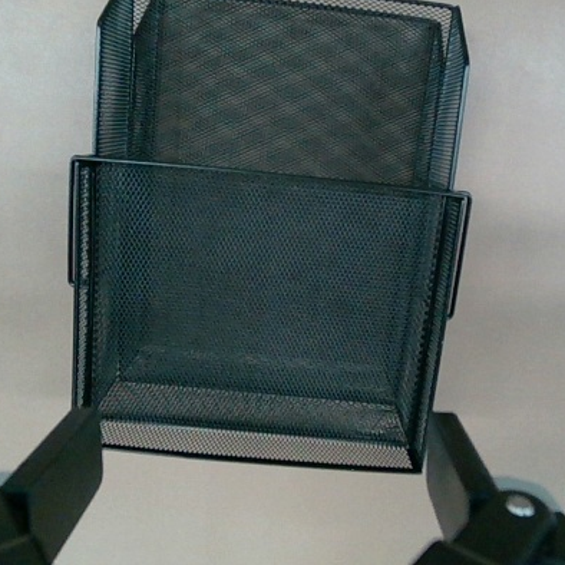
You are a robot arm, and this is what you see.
Input: Side of the basket at (263,313) with respect to the end effector: left or right?
Output: left
Input: Along the gripper's pointing direction, how far is the fingertip plane from the basket at (263,313)?
Output: 0.343 m
